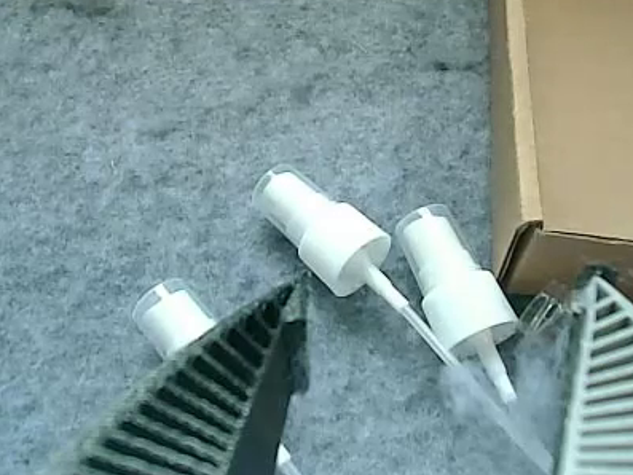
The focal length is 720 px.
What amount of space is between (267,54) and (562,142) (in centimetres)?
10.9

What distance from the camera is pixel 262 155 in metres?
0.241

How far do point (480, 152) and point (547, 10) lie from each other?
6.8 cm

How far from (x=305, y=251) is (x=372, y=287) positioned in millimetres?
22

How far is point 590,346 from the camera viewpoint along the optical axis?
0.107m

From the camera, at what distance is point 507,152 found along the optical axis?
0.652 feet

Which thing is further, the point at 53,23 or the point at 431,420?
the point at 53,23

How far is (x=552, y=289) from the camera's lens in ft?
0.666

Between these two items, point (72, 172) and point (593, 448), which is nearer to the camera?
point (593, 448)

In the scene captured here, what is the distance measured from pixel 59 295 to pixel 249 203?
64 mm

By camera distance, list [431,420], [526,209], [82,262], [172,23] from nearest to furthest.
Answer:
[526,209] < [431,420] < [82,262] < [172,23]

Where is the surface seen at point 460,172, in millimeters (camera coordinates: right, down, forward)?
(47, -21, 234)

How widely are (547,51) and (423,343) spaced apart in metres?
0.118

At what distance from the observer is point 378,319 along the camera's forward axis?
0.212m

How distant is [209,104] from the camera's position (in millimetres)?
252

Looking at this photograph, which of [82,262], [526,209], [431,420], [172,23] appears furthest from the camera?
[172,23]

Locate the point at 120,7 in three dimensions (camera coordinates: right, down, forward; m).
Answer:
(-0.076, -0.089, 0.275)

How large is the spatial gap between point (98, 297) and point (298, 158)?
0.077 metres

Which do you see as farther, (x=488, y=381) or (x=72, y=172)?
(x=72, y=172)

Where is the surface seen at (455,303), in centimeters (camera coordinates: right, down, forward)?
(3.7, 1.8, 19.2)

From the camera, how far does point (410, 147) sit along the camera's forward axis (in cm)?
24.0

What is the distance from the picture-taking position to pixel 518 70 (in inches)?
7.82

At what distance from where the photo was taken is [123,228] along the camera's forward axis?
231 millimetres
